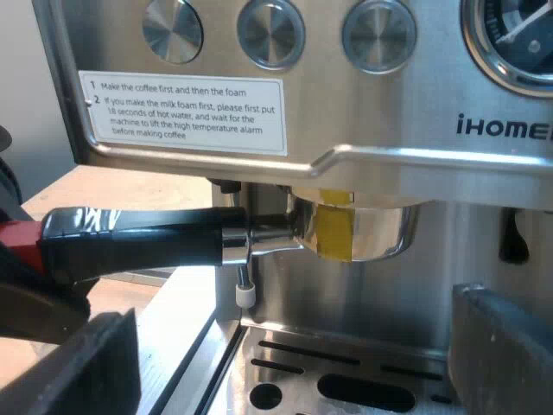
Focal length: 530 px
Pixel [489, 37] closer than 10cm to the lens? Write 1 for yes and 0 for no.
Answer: 0
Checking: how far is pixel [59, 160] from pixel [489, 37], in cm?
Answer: 116.5
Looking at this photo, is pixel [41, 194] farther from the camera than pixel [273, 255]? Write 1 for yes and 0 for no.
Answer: 1
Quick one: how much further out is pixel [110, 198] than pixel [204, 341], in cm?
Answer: 29.4
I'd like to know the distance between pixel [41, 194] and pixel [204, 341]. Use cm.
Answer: 41.1
